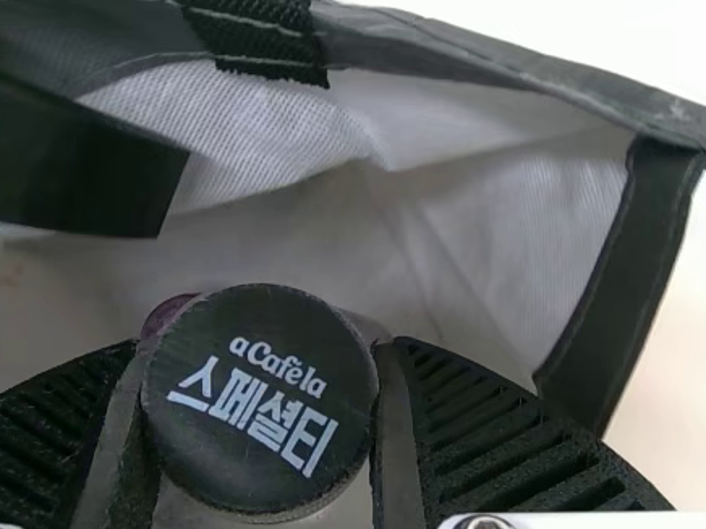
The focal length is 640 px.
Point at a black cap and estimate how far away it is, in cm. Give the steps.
Position in the image: (259, 385)
Endpoints: (242, 516), (274, 286)
Size in the image = sqrt((274 - 242)^2 + (516 - 286)^2) = 232 px
Real size ≈ 3.6 cm
Distance = focal length * real size / size in the image = 640 * 3.6 / 232 = 9.9 cm
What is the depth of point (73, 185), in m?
0.124
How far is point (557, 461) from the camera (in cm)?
8.1
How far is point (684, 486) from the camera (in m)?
0.332
